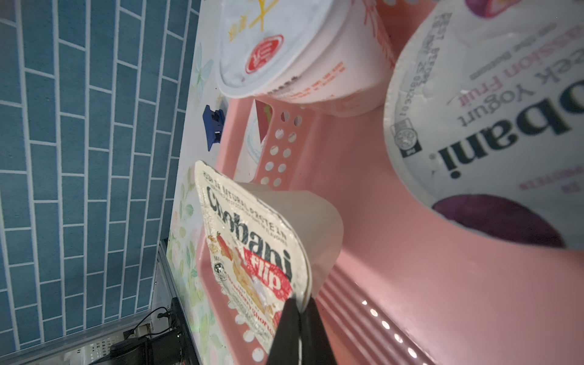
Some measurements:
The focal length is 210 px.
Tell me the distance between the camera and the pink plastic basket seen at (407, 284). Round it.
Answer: 14 centimeters
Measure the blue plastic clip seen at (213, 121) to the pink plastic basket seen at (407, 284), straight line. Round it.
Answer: 32 centimeters
